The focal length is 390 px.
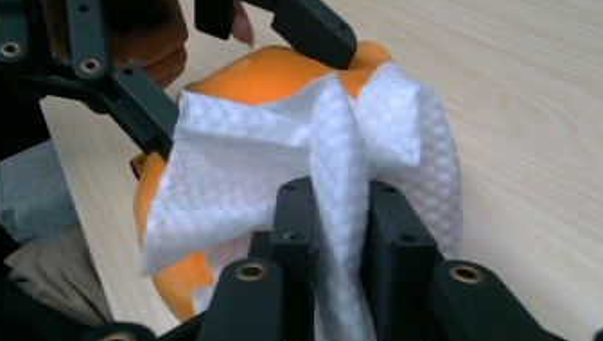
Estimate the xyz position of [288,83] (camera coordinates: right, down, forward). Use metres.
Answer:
(-0.005, -0.033, 0.150)

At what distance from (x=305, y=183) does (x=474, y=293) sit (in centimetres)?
4.9

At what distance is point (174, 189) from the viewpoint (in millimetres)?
104

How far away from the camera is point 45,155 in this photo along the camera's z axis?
148.9cm

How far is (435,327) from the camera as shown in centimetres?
6.7

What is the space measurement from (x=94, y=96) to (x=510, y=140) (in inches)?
7.95

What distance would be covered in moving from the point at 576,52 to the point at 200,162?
0.825 feet

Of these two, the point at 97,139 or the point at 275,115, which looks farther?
the point at 97,139

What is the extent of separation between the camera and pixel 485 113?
230 mm

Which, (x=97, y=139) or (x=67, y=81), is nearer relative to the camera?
(x=67, y=81)

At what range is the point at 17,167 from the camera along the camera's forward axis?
1.47 metres

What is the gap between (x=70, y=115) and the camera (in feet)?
1.12

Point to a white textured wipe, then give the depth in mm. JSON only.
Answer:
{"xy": [277, 171], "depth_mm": 112}

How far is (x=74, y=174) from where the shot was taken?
286 mm

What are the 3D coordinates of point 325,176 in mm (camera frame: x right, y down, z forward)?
(6, 2, 92)

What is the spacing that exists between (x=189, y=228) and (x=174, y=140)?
0.92 inches

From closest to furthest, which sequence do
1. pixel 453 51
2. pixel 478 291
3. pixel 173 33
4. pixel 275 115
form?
pixel 478 291 < pixel 275 115 < pixel 173 33 < pixel 453 51

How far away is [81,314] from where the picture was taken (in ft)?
1.04
